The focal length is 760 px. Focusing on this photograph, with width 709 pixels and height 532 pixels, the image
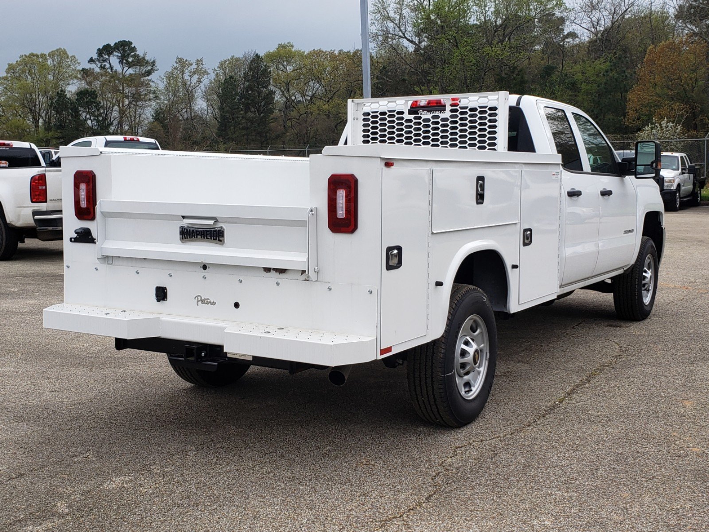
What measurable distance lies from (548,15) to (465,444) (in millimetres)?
53170

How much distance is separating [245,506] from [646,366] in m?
3.77

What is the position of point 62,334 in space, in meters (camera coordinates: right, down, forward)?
(-2.83, 0.66, 7.36)

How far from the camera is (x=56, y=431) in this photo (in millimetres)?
4602

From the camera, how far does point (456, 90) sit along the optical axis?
5200 cm

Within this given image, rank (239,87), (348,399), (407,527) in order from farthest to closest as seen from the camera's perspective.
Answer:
(239,87) > (348,399) > (407,527)

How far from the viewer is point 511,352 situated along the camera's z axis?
6539 millimetres

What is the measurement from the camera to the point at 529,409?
4945 mm

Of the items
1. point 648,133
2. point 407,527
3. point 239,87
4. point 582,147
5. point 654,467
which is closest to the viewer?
point 407,527

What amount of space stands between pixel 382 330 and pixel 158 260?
1.38m

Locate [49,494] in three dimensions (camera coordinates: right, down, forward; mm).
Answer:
(-1481, 1106, 3686)

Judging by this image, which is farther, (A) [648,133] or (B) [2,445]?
(A) [648,133]

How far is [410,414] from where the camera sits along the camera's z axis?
483cm

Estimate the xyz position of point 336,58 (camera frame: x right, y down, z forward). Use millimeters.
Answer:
(-1659, -19186, 70188)

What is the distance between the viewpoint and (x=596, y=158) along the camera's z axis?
677cm

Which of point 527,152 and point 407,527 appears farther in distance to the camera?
point 527,152

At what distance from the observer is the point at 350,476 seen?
3.88 meters

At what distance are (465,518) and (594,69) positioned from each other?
171 ft

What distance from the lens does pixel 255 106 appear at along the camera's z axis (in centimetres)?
6178

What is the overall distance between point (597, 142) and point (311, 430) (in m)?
3.96

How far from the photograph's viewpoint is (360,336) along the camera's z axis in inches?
145

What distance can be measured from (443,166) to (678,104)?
4212 cm

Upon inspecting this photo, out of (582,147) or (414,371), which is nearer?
(414,371)
